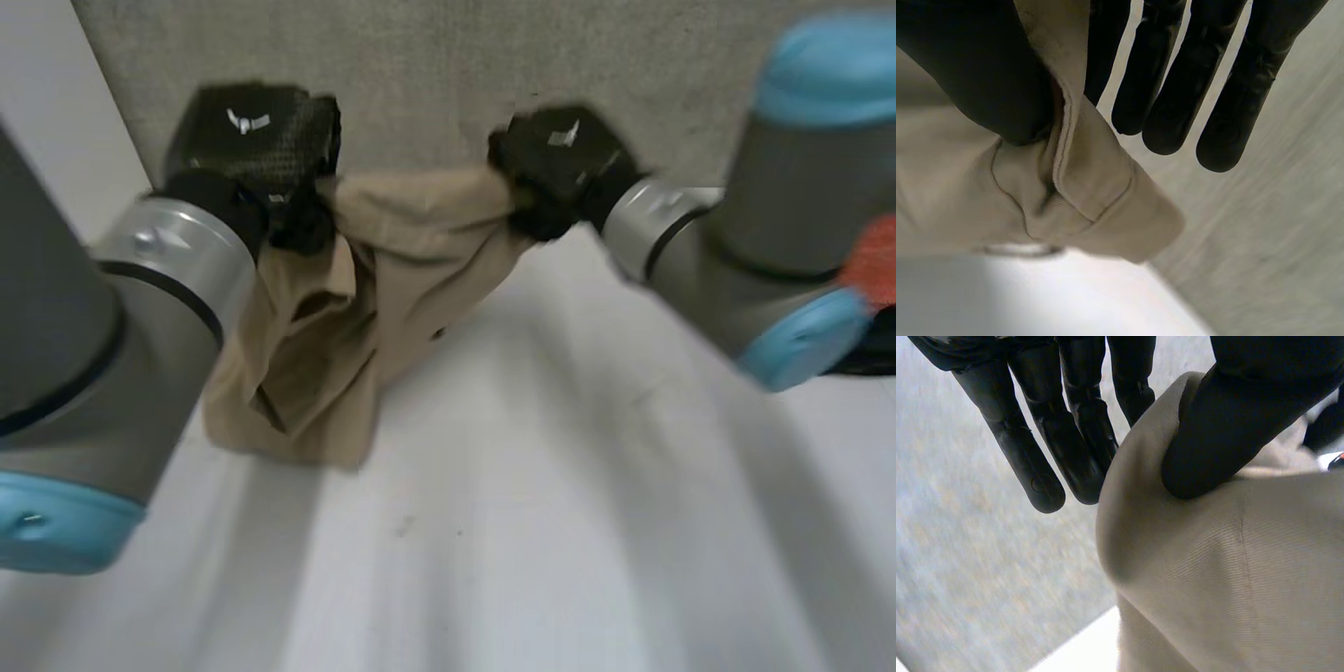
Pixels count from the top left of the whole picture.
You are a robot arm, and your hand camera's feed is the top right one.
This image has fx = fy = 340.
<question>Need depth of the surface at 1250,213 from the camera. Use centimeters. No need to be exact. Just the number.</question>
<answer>55</answer>
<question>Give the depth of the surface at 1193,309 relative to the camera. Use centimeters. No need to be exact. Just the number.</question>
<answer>58</answer>
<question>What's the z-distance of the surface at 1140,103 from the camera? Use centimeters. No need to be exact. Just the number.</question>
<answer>14</answer>
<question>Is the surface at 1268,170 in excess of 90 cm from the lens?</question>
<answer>No</answer>
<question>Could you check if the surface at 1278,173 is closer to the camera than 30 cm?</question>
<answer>No</answer>
